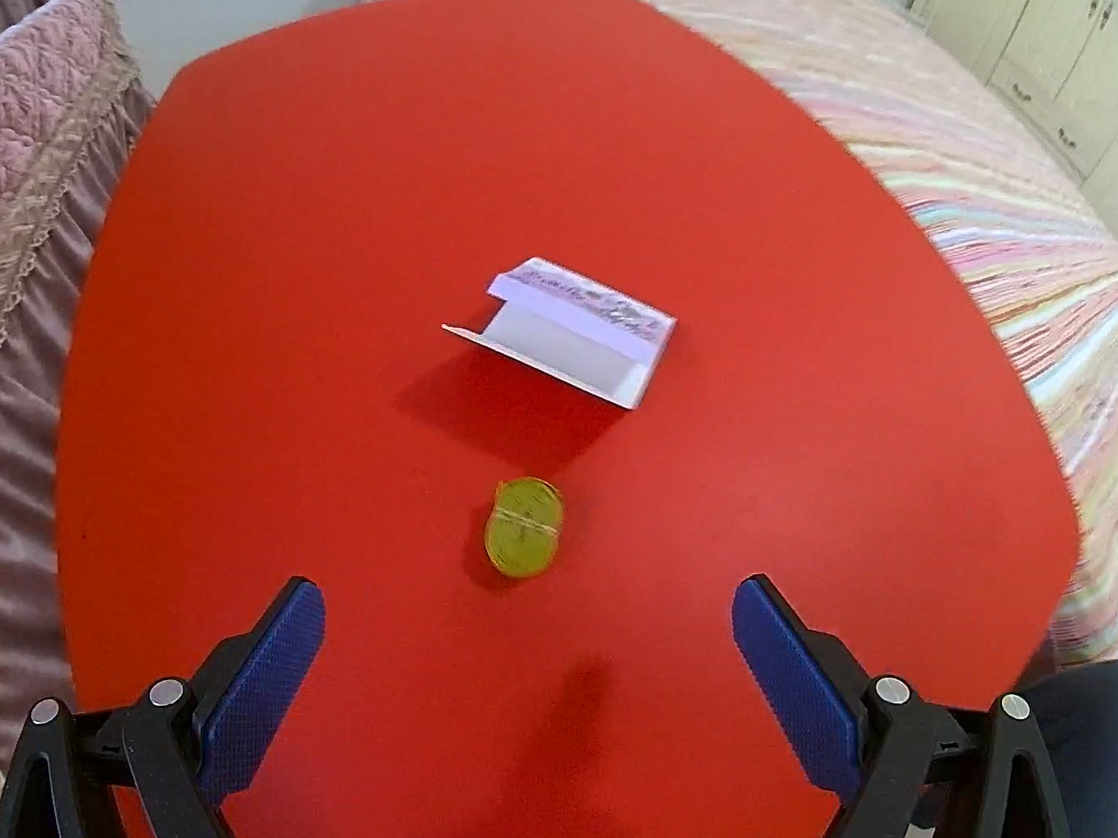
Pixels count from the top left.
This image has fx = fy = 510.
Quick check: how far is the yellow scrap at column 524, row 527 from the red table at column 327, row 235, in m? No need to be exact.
Approximately 0.17 metres
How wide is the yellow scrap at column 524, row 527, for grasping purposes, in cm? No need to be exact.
Approximately 2 centimetres
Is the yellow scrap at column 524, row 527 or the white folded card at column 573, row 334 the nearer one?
The yellow scrap
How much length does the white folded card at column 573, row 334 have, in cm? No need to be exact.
Approximately 6 centimetres
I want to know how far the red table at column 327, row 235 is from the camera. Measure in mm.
Approximately 211 millimetres
